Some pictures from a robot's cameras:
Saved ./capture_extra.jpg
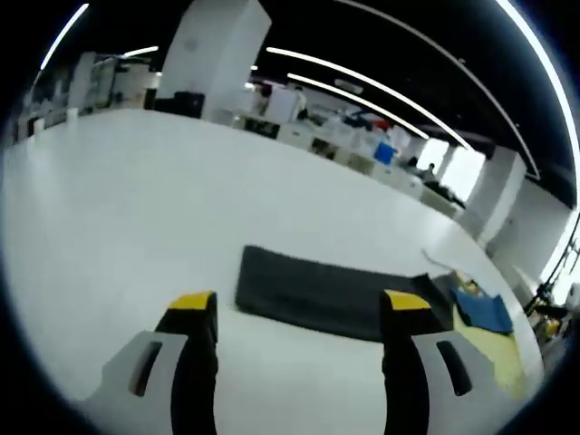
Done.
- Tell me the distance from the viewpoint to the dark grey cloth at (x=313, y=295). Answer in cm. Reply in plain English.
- The depth is 18.8 centimeters.
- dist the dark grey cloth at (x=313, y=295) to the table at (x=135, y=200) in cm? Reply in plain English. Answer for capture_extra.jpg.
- I get 27.2 centimeters.
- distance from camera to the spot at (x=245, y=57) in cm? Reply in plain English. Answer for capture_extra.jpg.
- It's 209.4 centimeters away.
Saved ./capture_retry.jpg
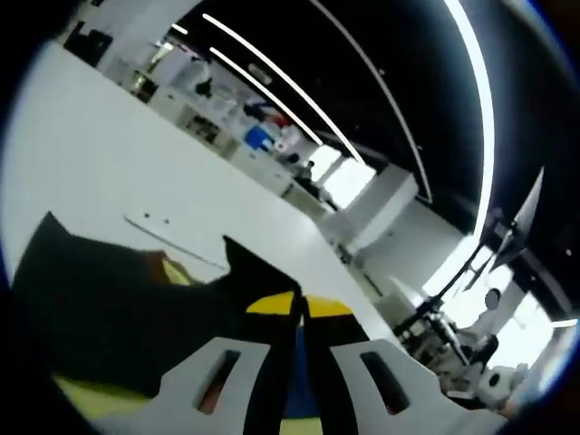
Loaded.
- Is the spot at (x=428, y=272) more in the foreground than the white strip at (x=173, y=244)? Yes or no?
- no
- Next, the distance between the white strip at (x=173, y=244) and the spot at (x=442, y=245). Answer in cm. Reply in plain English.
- Roughly 484.8 centimeters.
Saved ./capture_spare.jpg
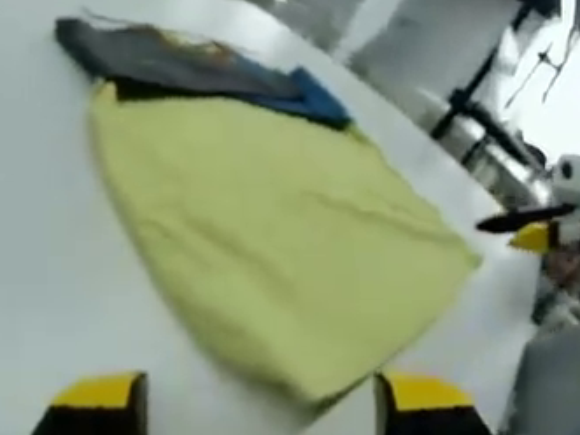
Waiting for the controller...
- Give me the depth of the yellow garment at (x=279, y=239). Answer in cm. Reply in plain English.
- Its depth is about 22.3 centimeters.
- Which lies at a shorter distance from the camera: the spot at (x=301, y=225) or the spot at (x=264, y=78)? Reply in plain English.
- The spot at (x=301, y=225) is closer to the camera.
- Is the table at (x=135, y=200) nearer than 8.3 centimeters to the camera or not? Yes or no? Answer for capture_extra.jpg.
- no
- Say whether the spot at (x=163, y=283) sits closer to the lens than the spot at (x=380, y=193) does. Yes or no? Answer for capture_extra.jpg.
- yes
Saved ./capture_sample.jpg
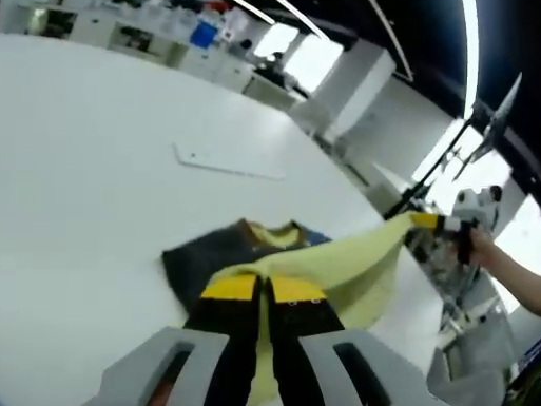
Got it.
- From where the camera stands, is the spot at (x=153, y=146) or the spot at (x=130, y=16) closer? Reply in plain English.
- The spot at (x=153, y=146) is nearer the lens.
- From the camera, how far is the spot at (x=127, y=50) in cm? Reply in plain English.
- Around 276.2 centimeters.
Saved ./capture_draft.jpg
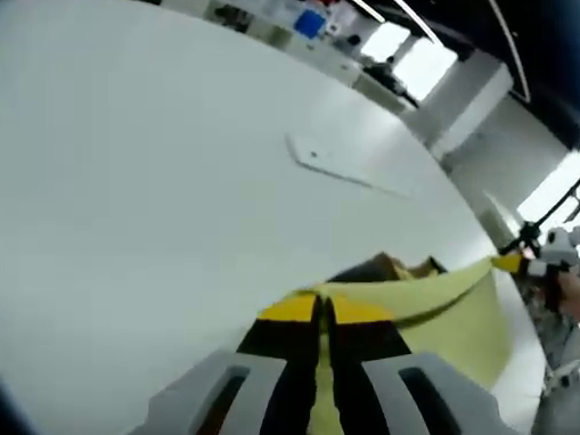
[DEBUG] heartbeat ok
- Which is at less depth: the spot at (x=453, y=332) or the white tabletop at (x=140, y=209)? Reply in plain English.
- Pretty sure it's the white tabletop at (x=140, y=209).
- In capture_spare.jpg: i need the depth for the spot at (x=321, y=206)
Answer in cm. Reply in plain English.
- Close to 28.3 centimeters.
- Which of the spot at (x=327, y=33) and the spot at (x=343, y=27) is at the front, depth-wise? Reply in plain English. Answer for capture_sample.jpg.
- Going with the spot at (x=343, y=27).
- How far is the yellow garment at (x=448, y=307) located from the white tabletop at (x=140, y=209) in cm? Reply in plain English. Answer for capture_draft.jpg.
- Around 28.9 centimeters, point to point.
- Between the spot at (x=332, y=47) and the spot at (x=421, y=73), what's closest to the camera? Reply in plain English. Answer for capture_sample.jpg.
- Pretty sure it's the spot at (x=421, y=73).
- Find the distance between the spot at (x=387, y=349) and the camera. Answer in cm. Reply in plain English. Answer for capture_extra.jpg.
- Close to 7.0 centimeters.
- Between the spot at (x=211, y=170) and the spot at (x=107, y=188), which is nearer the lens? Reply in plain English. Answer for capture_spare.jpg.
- Looks like the spot at (x=107, y=188).
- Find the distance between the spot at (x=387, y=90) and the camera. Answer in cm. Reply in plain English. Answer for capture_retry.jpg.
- Roughly 213.2 centimeters.
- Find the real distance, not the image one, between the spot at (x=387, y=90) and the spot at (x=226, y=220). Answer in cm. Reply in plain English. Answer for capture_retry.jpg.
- Straight line: 287.2 centimeters.
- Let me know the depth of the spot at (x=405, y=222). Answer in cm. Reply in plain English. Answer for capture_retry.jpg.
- About 443.8 centimeters from the camera.
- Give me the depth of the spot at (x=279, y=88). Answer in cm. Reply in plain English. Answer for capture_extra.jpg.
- It's about 188.9 centimeters away.
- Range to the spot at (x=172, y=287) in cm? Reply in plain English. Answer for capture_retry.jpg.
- Looks like 15.7 centimeters.
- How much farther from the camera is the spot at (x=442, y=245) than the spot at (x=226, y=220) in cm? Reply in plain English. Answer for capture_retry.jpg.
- I'd say 308.6 centimeters.
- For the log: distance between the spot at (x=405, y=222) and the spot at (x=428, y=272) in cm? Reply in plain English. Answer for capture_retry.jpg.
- I'd say 150.2 centimeters.
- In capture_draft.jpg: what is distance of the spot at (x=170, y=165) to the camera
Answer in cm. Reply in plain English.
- It's about 17.6 centimeters away.
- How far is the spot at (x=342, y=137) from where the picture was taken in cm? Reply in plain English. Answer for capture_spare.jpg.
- Estimated at 43.7 centimeters.
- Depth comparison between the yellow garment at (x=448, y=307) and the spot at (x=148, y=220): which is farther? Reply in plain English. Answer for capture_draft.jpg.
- The yellow garment at (x=448, y=307), by depth.
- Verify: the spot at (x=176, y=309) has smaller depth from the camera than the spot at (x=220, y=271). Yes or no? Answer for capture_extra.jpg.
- yes
